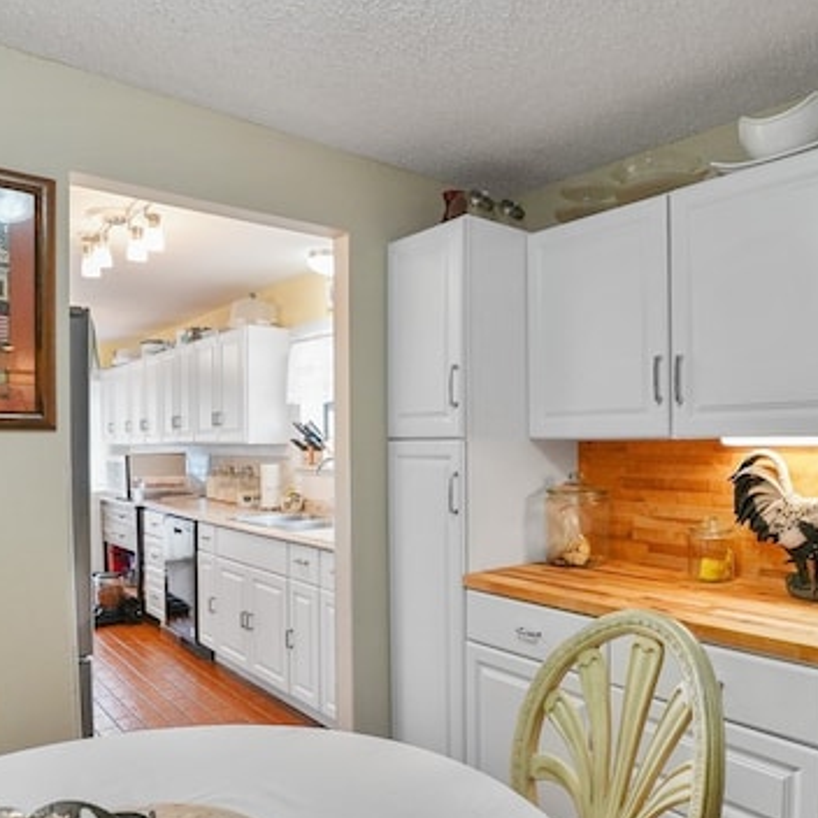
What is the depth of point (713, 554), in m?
2.30
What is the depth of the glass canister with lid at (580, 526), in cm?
266.0
